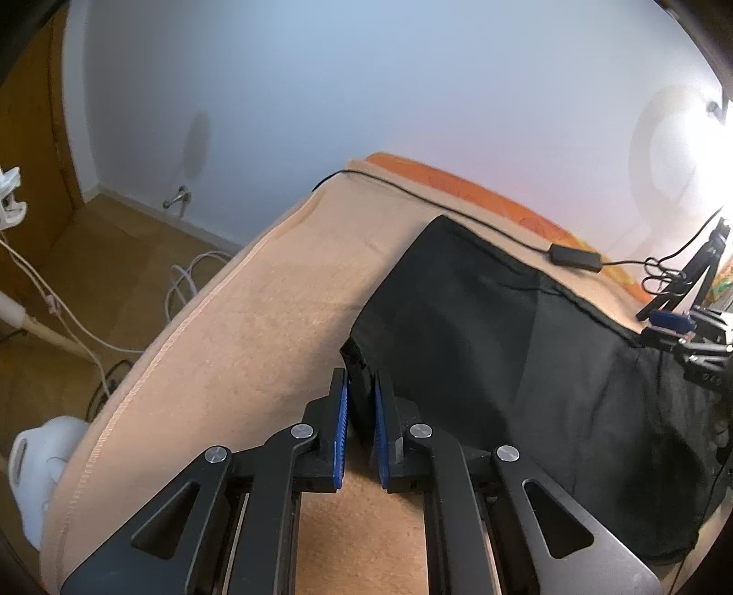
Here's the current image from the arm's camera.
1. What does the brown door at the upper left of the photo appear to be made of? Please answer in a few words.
Wood
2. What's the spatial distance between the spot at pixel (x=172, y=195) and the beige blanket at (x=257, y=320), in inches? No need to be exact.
approx. 29 in
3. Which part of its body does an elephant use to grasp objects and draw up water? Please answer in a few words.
Its trunk
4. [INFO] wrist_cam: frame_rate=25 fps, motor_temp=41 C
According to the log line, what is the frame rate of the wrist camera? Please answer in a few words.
25 fps
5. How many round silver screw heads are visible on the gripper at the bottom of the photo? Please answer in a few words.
Four screw heads
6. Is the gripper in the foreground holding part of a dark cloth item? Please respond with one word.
Yes
